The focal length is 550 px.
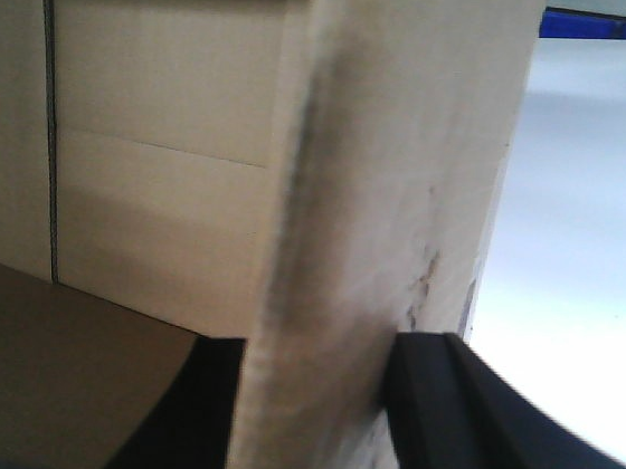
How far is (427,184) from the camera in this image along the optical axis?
4.34 inches

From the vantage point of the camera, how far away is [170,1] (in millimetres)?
342

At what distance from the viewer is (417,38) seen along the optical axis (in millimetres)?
85

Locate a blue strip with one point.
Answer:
(609, 22)

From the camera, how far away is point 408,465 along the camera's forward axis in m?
0.084

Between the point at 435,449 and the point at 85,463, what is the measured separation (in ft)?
0.643

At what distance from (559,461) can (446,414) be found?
0.019m

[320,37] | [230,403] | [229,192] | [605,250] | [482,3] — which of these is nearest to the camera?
[320,37]

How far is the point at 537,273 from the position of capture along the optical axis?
442 mm

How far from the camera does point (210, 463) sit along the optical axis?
7.6 centimetres

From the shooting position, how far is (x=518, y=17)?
0.149m

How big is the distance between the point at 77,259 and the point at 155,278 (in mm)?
70

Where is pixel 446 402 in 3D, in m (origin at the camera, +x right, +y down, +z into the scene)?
(0.021, 0.026, 0.087)

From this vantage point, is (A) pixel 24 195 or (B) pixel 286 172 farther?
(A) pixel 24 195

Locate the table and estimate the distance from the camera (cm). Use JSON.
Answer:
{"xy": [587, 218], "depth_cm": 46.4}

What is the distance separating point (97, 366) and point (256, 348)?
28.3 cm

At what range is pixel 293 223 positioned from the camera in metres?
0.066

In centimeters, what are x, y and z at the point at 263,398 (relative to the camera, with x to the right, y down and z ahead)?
(-0.6, 2.1, 7.0)

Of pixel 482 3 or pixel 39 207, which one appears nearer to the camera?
pixel 482 3
